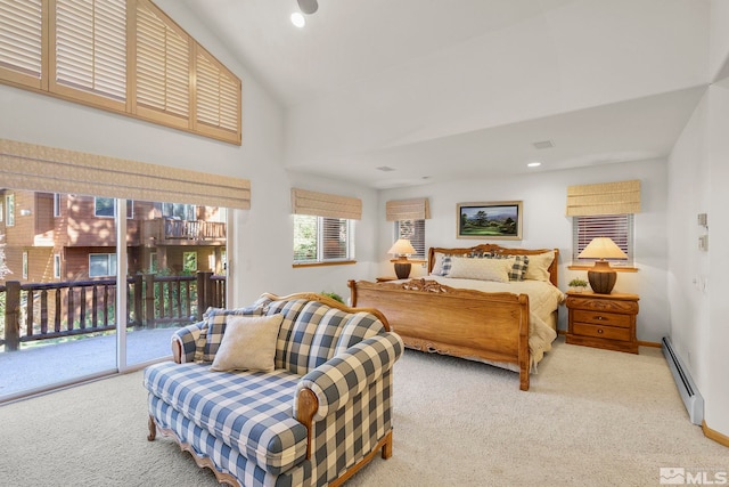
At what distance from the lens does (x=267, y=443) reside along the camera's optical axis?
1455 mm

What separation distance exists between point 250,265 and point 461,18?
345 centimetres

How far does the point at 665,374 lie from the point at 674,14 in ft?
10.0

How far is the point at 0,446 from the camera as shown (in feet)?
7.38

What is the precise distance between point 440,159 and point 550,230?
202 centimetres

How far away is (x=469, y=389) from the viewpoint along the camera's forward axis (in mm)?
3043

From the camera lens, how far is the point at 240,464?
1.62 meters

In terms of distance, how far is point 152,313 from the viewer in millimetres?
3760

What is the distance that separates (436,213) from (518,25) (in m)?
3.36

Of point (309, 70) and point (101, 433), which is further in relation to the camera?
point (309, 70)

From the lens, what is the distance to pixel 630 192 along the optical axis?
4328 mm

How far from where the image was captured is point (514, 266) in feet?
15.7

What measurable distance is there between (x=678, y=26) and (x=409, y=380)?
3.32 m

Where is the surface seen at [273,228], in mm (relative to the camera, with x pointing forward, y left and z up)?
(4691, 1214, 198)

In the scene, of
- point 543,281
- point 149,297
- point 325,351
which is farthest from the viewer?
point 543,281

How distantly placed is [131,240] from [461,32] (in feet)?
12.2

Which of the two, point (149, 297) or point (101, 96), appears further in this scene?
point (149, 297)

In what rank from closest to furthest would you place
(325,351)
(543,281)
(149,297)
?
(325,351)
(149,297)
(543,281)

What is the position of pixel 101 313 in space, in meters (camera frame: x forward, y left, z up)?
(3.46, 2.60, -0.69)

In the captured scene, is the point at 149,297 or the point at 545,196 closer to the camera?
the point at 149,297

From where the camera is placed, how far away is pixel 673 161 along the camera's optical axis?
3785 millimetres

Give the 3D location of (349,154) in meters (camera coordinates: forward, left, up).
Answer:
(4.15, 0.18, 1.05)

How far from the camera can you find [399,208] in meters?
6.34
